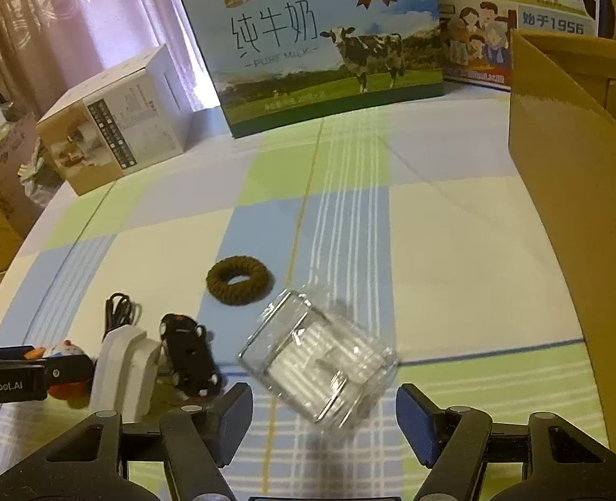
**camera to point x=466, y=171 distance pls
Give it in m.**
The camera sees point x=466, y=171 at a depth of 0.331 meters.

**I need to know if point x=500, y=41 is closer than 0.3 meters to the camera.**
no

